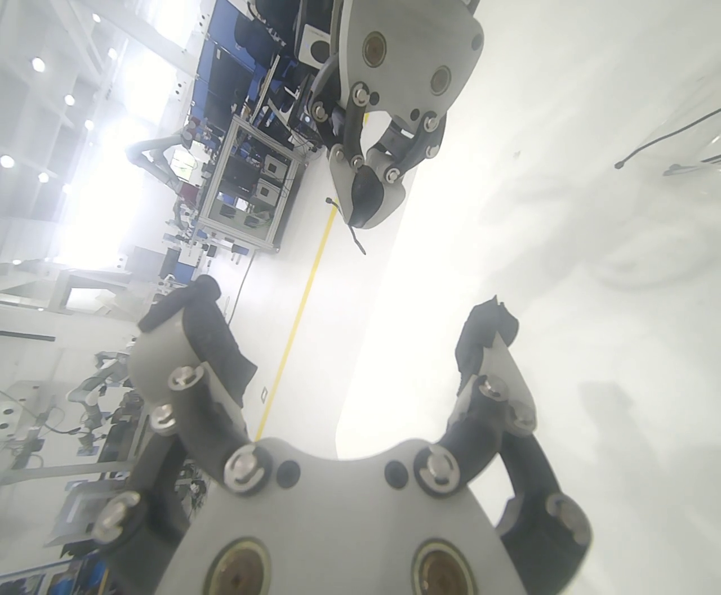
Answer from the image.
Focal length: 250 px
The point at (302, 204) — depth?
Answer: about 2.91m
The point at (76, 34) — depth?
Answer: about 5.56m
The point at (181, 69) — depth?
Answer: about 5.88m
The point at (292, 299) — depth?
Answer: about 2.44m
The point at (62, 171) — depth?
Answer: about 6.35m
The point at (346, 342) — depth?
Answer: about 1.63m
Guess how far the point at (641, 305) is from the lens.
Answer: about 0.21m
